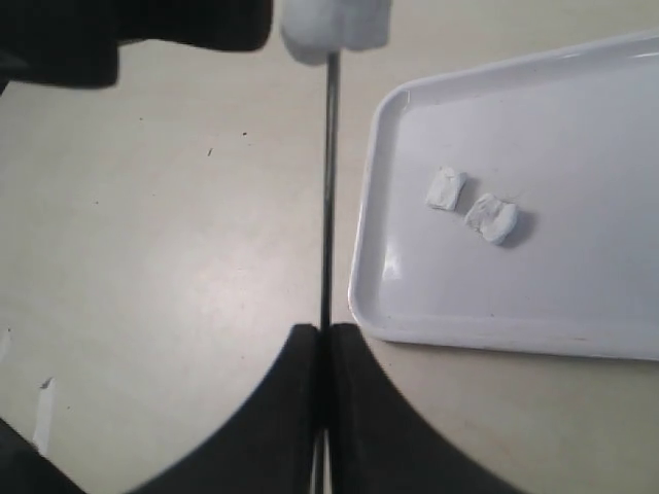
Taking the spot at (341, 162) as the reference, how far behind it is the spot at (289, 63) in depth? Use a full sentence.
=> Seen from the camera, the spot at (289, 63) lies further off than the spot at (341, 162) by about 85 mm.
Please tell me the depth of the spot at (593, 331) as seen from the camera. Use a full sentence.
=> In camera coordinates, the spot at (593, 331) has a depth of 261 mm.
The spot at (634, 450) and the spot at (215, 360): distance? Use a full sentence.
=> The spot at (215, 360) lies at a distance from the spot at (634, 450) of about 268 mm.
